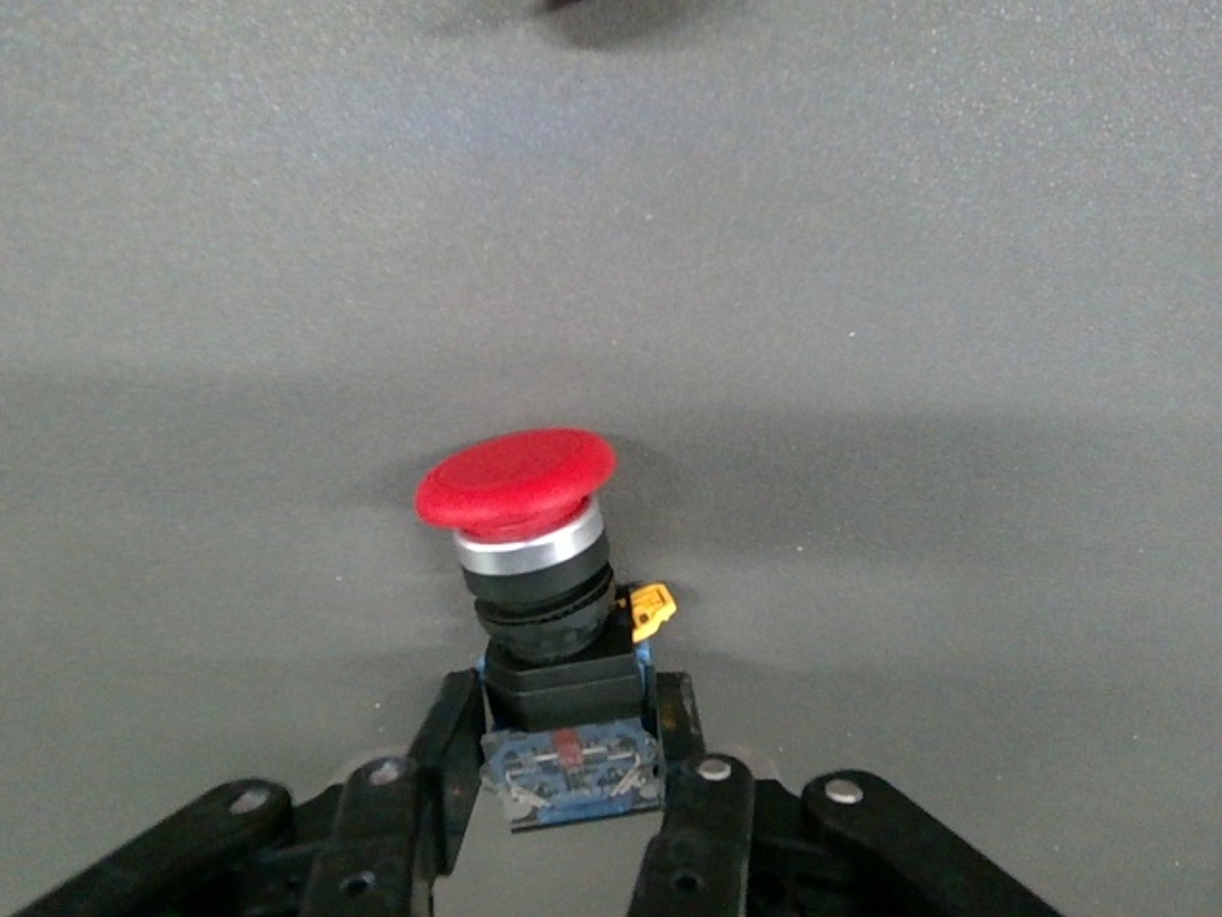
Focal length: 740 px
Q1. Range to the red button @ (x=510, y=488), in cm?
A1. 14.0 cm

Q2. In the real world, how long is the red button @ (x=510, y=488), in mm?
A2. 40 mm

